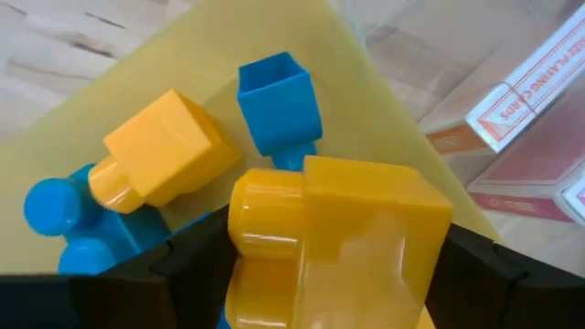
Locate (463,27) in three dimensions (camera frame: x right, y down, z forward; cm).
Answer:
(10.9, -8.9, 18.8)

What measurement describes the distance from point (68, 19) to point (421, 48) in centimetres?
23.4

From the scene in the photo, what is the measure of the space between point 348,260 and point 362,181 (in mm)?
23

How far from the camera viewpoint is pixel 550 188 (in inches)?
4.74

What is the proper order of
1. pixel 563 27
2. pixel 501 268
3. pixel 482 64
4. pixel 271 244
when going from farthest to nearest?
pixel 482 64
pixel 563 27
pixel 271 244
pixel 501 268

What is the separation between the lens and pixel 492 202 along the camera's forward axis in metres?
0.160

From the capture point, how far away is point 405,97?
188 mm

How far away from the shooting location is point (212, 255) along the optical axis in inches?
3.06

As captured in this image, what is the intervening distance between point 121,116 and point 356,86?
15.5 centimetres

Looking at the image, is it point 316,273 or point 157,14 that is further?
point 157,14

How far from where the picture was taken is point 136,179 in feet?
0.410

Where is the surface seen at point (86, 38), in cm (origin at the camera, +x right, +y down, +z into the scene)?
(-13.8, -8.5, 19.6)

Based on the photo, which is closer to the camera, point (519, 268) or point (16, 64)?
point (519, 268)

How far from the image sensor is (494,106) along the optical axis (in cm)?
11.6

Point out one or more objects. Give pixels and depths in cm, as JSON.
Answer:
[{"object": "yellow brick", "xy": [338, 238], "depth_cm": 7.9}]

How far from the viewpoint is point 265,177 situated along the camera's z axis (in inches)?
3.53

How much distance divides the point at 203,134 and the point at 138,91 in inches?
3.98

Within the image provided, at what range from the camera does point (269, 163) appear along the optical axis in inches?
7.42
